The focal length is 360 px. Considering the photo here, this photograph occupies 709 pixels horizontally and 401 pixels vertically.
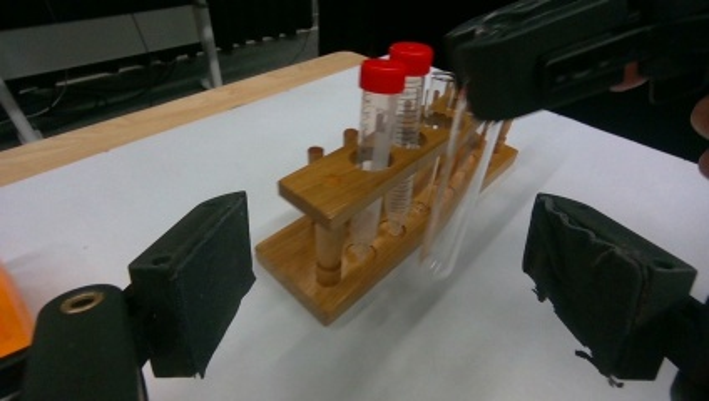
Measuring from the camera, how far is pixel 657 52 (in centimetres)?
9.0

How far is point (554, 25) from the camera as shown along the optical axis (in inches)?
3.59

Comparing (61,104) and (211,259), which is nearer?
(211,259)

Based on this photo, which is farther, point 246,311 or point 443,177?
point 246,311

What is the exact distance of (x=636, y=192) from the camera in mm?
319

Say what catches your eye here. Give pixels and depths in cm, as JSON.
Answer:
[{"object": "wooden rack", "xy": [335, 179], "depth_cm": 17.0}]

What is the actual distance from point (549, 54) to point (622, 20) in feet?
0.060

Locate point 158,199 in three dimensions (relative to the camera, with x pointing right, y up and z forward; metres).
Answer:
(-0.151, 0.001, 0.279)

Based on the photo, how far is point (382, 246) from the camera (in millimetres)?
235

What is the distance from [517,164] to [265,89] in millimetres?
325

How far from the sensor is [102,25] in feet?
4.483

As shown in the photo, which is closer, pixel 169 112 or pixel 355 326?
pixel 355 326

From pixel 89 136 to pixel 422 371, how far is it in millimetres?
394

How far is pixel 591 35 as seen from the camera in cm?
9.3

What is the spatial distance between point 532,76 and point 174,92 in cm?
195.1

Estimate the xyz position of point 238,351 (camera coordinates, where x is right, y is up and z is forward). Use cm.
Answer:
(-6.2, -8.0, 19.3)

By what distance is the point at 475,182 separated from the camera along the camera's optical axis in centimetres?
13.2

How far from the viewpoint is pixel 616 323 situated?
69 millimetres
